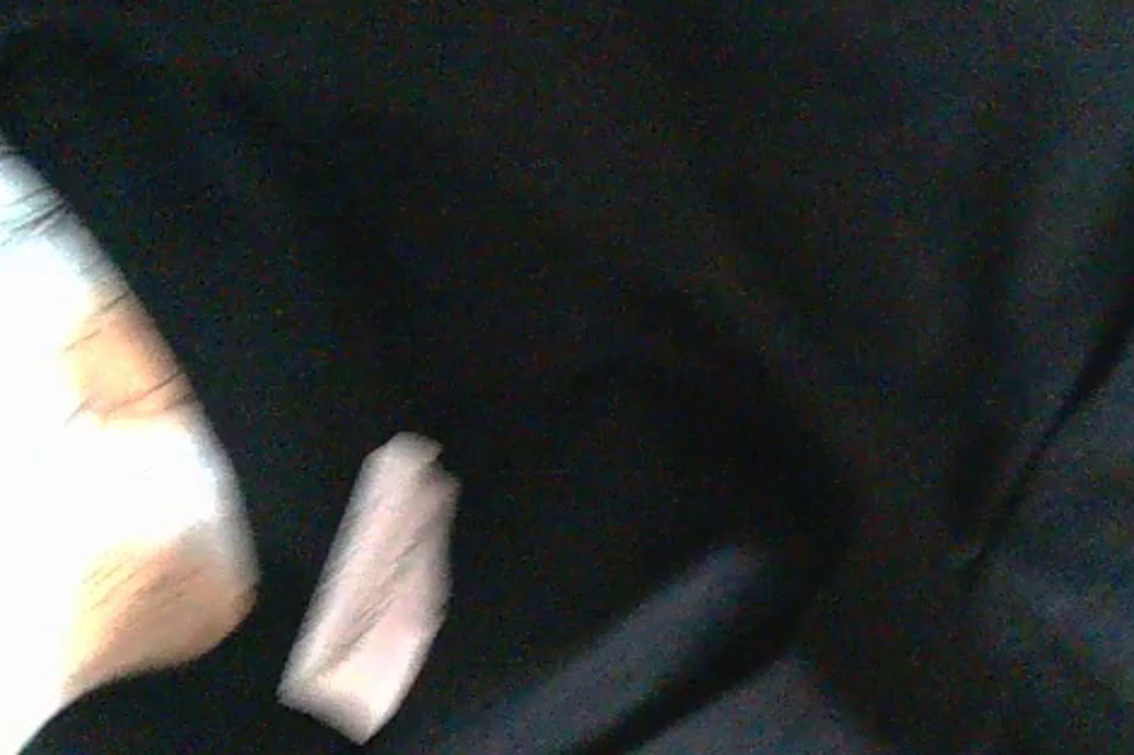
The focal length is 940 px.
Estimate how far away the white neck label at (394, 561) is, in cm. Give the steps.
Physical span ≈ 4.3 cm
Edges: (331, 728), (439, 446)
Span in the image = √((439 - 331)² + (728 - 446)²) = 302 px
Depth = focal length · physical span / span in the image = 940 · 4.3 / 302 = 13.4 cm
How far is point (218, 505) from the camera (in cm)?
12.9
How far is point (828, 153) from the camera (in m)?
0.118
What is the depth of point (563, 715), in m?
0.126
